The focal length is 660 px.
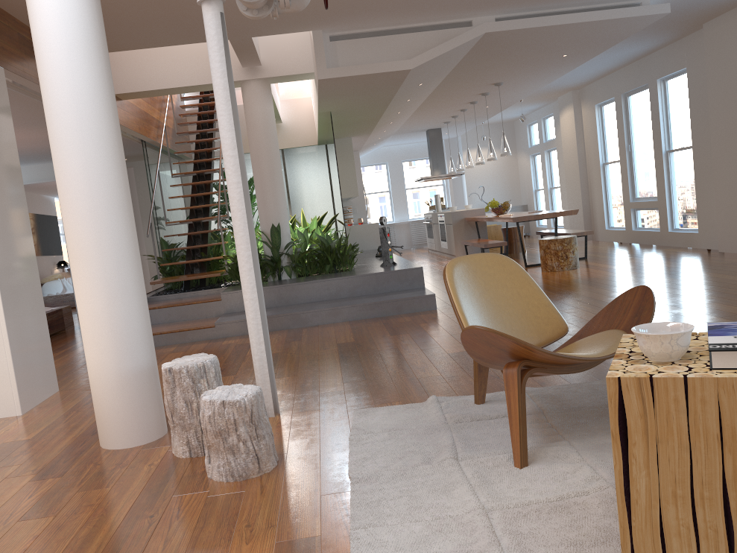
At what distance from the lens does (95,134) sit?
309 cm

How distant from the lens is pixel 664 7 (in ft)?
20.7

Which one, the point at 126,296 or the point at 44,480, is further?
the point at 126,296

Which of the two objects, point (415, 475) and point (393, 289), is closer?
point (415, 475)

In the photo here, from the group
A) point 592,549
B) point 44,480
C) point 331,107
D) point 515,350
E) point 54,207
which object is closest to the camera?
point 592,549

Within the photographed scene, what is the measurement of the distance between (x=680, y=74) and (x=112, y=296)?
8.27 m

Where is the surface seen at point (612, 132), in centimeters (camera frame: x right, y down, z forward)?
(405, -239, 1099)

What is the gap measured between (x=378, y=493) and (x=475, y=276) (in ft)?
3.73

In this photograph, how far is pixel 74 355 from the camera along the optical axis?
619 cm

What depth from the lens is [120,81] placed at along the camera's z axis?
23.1ft

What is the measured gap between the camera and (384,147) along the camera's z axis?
633 inches

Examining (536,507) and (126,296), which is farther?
(126,296)

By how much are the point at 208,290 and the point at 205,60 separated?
2.48 meters

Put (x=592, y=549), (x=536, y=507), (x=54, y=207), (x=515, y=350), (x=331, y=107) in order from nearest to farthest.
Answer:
(x=592, y=549) → (x=536, y=507) → (x=515, y=350) → (x=331, y=107) → (x=54, y=207)

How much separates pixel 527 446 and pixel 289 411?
1480 mm

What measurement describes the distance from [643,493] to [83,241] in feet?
8.55

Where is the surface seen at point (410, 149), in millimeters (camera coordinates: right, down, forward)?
(1017, -3098, 16127)

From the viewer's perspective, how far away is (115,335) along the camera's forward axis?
3.16 meters

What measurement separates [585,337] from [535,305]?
0.88ft

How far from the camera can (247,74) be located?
7.15 m

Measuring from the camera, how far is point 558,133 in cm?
1304

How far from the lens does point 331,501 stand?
2.32 m

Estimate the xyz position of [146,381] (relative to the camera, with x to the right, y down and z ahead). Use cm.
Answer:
(-109, 52, 325)
